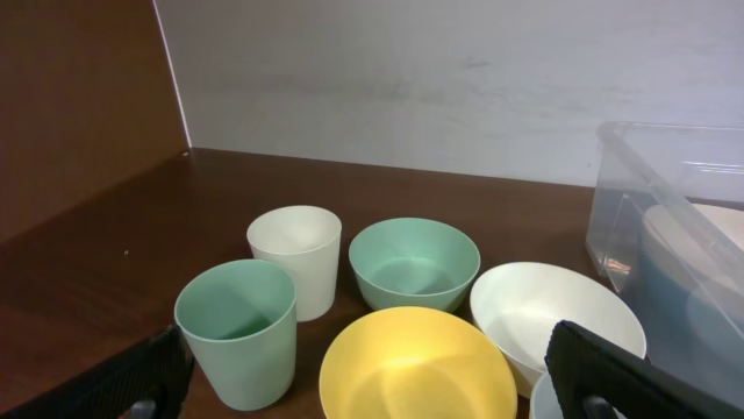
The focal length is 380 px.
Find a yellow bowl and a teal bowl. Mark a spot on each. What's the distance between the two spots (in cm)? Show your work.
Yellow bowl: pixel (414, 367), depth ≈ 28.7 cm
Teal bowl: pixel (414, 256), depth ≈ 41.0 cm
Offset in the image plane ≈ 7.1 cm
Depth offset = 41.0 − 28.7 = 12.3 cm
Straight-line distance = √(offset in the image plane² + depth offset²) = √(7.1² + 12.3²) = 14.2 cm
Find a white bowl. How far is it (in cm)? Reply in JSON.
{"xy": [528, 295], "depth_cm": 34.1}
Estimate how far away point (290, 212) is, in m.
0.347
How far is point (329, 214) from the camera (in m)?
0.338
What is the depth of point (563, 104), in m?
0.534
